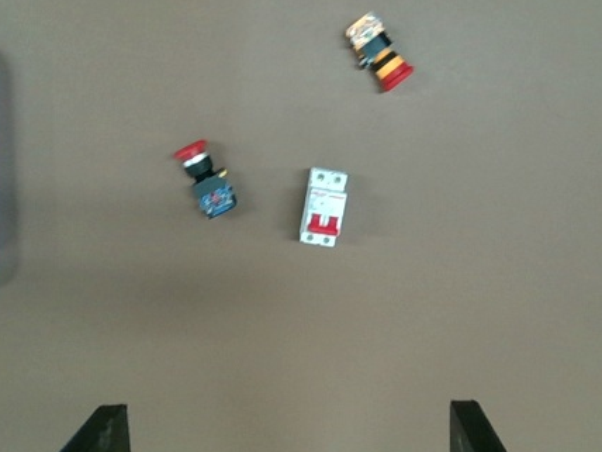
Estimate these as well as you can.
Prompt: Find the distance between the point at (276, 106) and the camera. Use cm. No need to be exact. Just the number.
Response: 58

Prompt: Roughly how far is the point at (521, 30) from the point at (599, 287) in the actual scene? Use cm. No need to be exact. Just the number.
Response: 32

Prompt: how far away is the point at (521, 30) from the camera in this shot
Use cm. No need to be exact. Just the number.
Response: 57

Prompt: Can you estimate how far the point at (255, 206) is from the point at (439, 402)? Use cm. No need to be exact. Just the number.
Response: 33

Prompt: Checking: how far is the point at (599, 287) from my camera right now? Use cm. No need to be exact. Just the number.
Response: 63

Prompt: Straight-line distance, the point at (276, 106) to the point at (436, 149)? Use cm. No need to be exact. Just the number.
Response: 18

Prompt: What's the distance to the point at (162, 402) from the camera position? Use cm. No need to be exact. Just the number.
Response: 65

